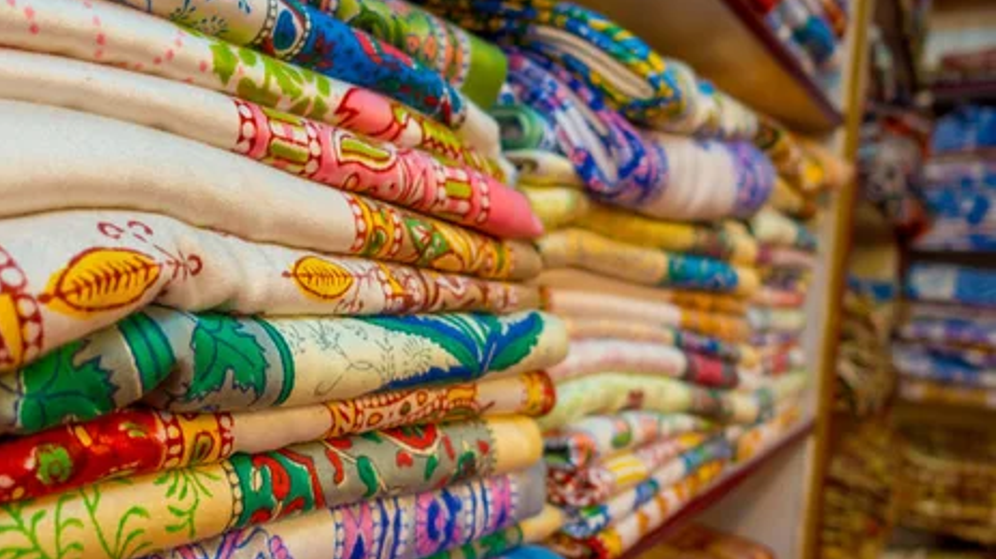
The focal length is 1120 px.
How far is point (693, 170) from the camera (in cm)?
71.0
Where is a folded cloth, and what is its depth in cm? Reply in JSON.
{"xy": [665, 398], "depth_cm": 74.1}
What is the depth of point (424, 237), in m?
0.511
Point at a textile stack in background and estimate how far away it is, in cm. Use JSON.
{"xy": [646, 256], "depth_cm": 71.9}
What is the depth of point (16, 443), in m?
0.375
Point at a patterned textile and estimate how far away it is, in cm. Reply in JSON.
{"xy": [642, 263], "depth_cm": 71.6}
